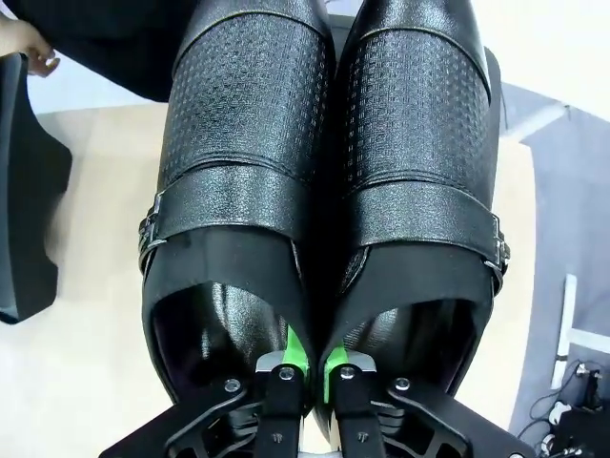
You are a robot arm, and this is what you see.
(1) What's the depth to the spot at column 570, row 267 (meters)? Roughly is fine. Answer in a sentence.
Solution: The spot at column 570, row 267 sits 1.05 m from the camera.
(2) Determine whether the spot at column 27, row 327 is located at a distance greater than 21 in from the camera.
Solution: no
